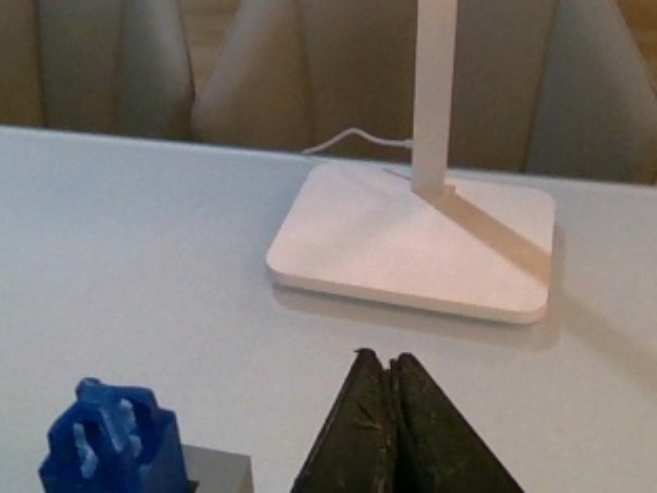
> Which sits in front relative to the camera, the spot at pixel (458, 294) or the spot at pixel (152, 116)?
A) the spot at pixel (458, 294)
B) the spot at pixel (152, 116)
A) the spot at pixel (458, 294)
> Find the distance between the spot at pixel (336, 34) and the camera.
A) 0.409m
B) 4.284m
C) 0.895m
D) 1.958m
C) 0.895m
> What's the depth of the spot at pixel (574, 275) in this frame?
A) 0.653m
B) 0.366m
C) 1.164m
A) 0.653m
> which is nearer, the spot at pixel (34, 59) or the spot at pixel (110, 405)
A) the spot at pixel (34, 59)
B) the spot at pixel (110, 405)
B) the spot at pixel (110, 405)
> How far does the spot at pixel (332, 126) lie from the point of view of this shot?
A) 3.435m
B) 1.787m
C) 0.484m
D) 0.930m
D) 0.930m
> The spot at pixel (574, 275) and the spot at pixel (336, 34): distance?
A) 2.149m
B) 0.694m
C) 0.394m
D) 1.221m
C) 0.394m
